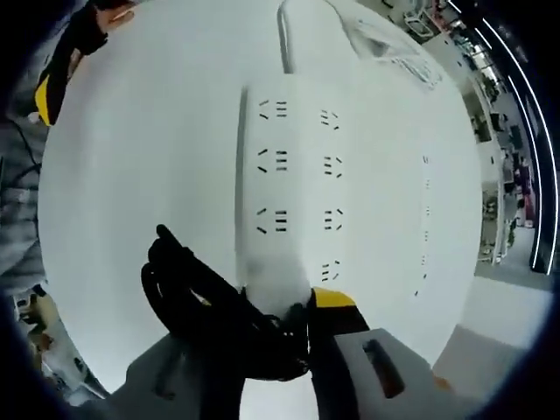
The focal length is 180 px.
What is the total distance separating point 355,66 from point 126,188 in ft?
1.064

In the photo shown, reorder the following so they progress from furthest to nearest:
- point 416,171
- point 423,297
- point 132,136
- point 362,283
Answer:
point 423,297 → point 416,171 → point 362,283 → point 132,136

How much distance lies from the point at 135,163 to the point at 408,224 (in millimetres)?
336

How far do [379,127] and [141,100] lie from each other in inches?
11.28

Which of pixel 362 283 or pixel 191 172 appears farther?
pixel 362 283

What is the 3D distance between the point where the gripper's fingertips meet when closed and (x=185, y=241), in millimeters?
102

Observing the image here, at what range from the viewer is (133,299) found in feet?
0.439

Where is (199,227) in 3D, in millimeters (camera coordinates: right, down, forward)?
(-70, 15, 154)

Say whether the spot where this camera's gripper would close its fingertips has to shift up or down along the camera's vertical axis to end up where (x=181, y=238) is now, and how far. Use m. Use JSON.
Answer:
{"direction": "up", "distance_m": 0.030}

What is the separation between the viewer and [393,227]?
8.05 inches

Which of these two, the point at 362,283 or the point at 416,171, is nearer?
the point at 362,283

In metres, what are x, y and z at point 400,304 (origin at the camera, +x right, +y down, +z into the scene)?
(0.197, 0.153, 0.222)

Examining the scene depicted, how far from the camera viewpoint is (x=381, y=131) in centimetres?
19.9

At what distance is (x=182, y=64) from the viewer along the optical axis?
0.139 m

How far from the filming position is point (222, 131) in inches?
6.15

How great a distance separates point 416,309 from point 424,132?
0.331 metres

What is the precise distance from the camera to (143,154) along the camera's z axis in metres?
0.137

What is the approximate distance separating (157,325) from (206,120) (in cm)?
22.2

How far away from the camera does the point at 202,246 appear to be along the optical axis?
0.155m

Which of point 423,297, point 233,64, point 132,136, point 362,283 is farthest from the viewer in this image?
point 423,297

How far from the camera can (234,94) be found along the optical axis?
15.7cm

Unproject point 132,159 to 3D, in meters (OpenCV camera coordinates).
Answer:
(-0.141, -0.049, 0.134)

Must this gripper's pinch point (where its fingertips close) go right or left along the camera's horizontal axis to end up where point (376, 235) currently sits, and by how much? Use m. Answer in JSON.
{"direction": "right", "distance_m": 0.105}

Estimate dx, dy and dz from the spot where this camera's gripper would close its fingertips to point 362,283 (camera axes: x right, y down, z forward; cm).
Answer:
(8.9, 3.1, 6.3)

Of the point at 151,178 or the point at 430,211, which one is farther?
the point at 430,211

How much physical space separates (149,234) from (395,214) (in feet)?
0.920

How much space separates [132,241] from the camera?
0.445ft
